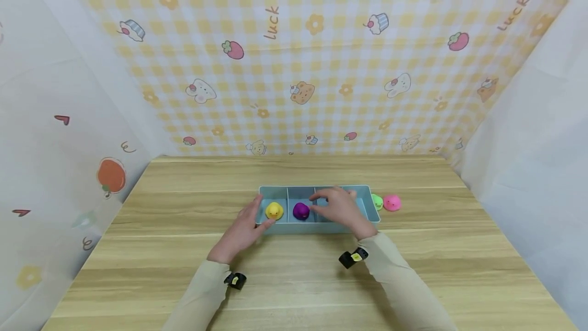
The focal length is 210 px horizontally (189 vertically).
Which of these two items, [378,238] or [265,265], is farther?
[265,265]

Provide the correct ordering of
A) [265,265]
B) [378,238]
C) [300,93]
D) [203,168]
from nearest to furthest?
[378,238], [265,265], [300,93], [203,168]

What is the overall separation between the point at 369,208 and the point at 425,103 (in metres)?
0.362

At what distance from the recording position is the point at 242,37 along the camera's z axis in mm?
450

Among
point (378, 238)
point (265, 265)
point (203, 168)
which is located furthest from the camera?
point (203, 168)

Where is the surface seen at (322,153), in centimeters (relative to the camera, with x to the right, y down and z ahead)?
(8.7, -4.6, 74.2)

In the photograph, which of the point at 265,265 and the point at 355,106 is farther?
the point at 355,106

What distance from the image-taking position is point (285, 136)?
2.206ft

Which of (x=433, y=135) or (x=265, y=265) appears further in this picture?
(x=433, y=135)

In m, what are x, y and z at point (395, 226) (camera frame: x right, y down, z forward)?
(0.252, 0.173, 0.549)

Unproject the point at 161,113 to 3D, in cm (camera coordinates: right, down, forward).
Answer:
(-38.0, -16.2, 59.8)

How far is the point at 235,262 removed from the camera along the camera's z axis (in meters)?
0.482

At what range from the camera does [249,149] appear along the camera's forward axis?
711mm

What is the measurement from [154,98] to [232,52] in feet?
0.848

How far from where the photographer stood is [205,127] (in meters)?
0.636

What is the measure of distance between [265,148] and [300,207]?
0.880 ft

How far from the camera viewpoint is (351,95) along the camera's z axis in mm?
577

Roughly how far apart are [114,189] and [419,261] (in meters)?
0.801

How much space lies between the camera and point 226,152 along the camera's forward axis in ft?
2.370

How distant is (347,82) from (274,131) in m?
0.255

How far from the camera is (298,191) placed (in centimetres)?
58.4

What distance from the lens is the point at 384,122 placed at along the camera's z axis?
644mm

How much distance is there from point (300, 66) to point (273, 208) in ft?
1.270
